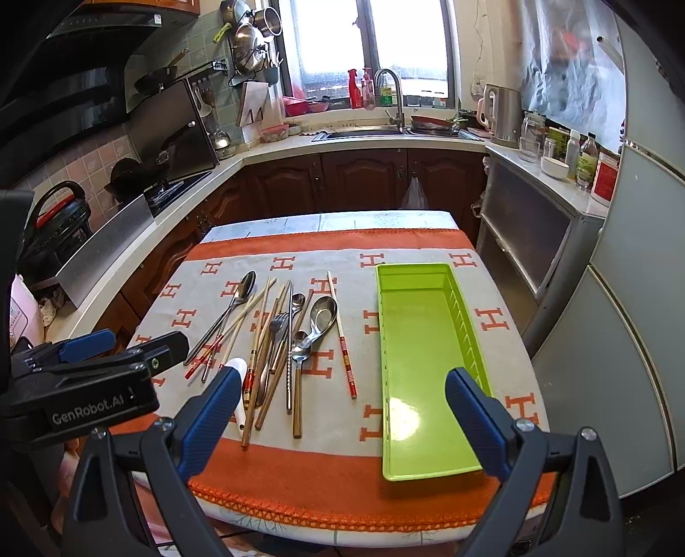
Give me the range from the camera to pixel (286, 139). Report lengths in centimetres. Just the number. 119.5
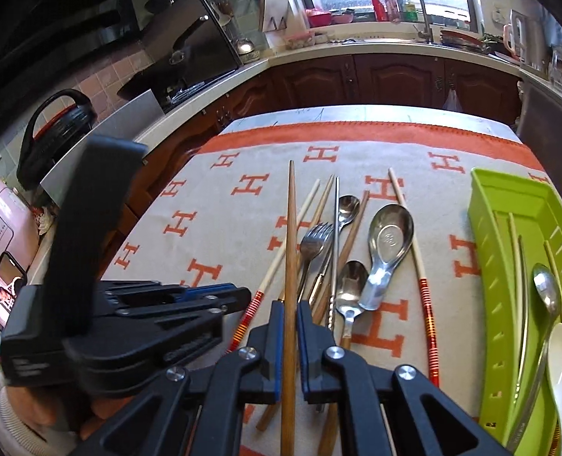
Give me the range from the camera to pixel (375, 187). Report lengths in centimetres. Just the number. 24.3
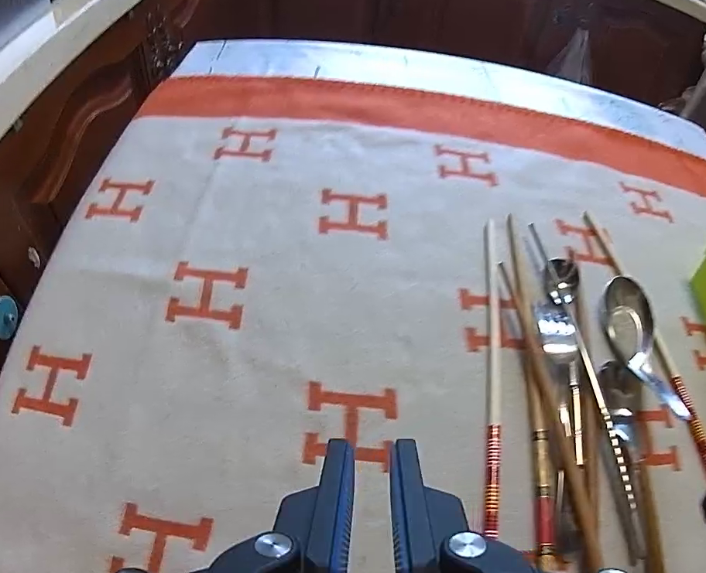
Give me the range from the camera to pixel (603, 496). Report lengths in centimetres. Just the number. 21.2
